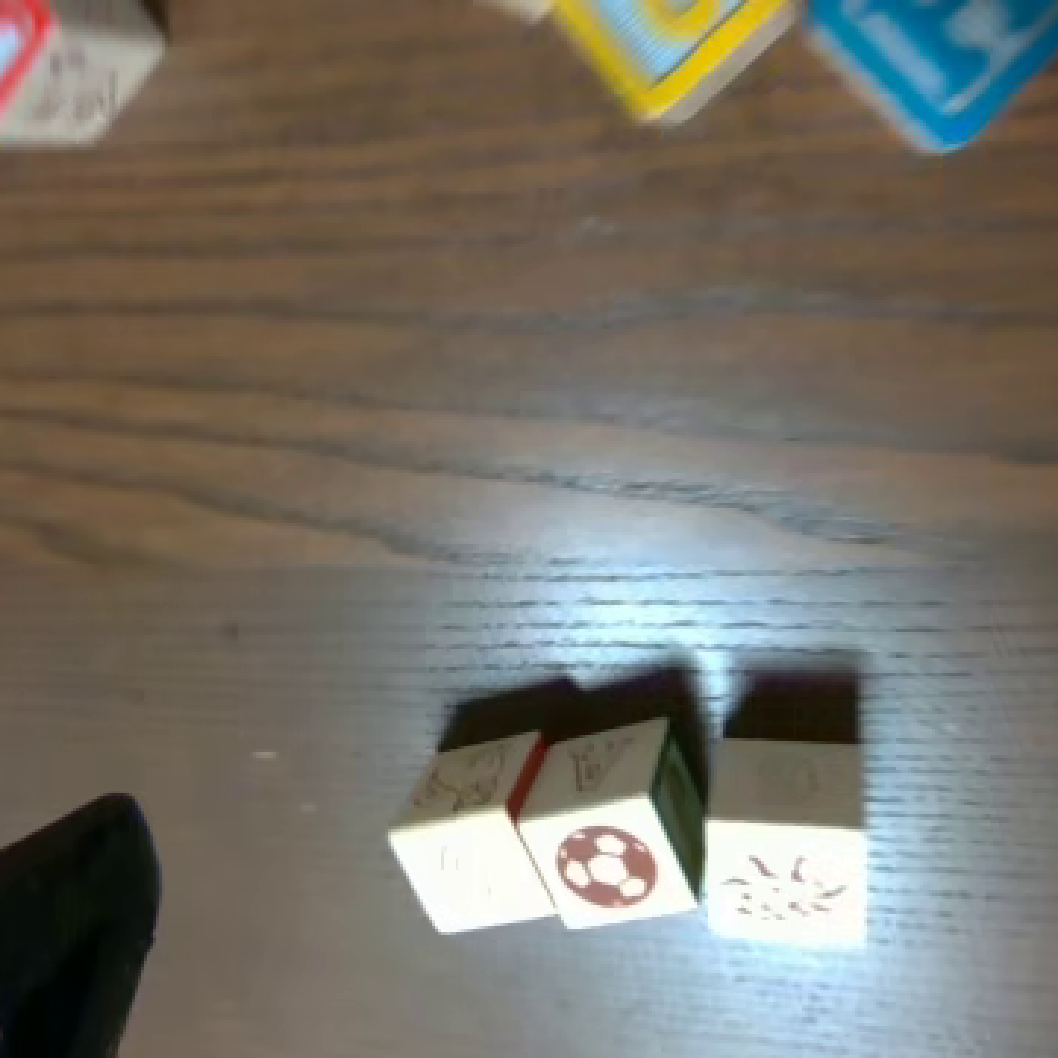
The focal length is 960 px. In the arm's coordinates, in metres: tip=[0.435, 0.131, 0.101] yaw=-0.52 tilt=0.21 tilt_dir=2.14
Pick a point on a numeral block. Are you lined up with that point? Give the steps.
Numeral block: at (786, 847)
Spot straight below the gripper: (710, 525)
Gap right in the picture ≈ 0.019 m
Gap up in the picture ≈ -0.056 m
Picture right, in the arm's axes = (cos(yaw), sin(yaw)) = (cos(-0.52), sin(-0.52)) = (0.868, -0.497)
Picture up, in the arm's axes = (-sin(yaw), cos(yaw)) = (0.497, 0.868)
Move = gap right × picture right + gap up × picture up = 0.019 × (0.868, -0.497) + (-0.056) × (0.497, 0.868) = (-0.011, -0.058) m
New position = tip + move = (0.435, 0.131) + (-0.011, -0.058) = (0.424, 0.073) m
Length of the move = √((-0.011)² + (-0.058)²) = 0.059 m
Lined up (within 0.02 m)? 0.059 ≥ 0.02, so no
